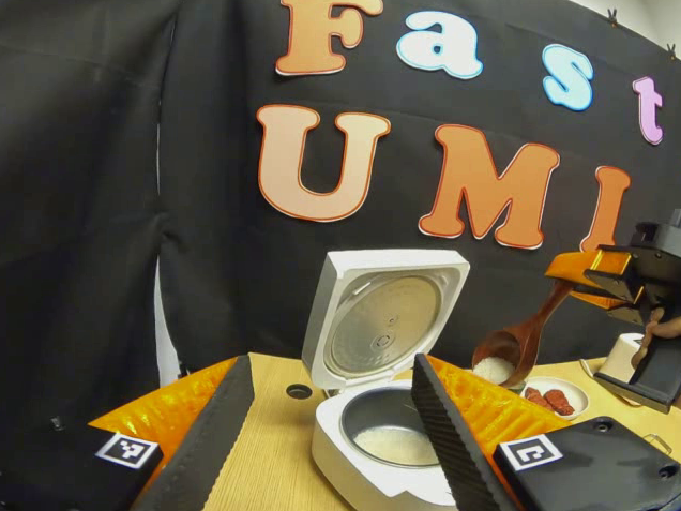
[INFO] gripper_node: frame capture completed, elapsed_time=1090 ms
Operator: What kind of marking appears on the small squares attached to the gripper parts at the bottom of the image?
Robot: Black-and-white fiducial marker patterns
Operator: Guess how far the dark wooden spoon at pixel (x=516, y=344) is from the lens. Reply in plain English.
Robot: 0.31 m from the camera.
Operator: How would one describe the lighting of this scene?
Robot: Bright and adequately lit
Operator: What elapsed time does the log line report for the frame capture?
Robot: The log line reports an elapsed time of 1090 ms.
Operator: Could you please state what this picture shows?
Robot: The picture shows orange and black gripper fingers in front of an open white rice cooker on a wooden table, while another gripper at the right holds a wooden scoop containing white grains.
